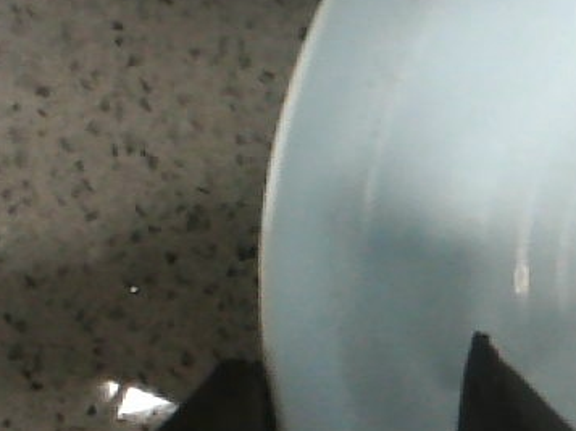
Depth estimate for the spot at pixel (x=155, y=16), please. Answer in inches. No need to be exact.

about 5 in

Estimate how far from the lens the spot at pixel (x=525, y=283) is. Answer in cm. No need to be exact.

about 13 cm

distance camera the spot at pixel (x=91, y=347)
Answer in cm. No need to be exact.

about 14 cm

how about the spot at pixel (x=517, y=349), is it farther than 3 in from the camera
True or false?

true

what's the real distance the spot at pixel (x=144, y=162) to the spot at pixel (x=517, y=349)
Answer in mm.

about 69 mm

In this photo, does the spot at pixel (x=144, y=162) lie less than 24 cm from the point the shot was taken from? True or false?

true

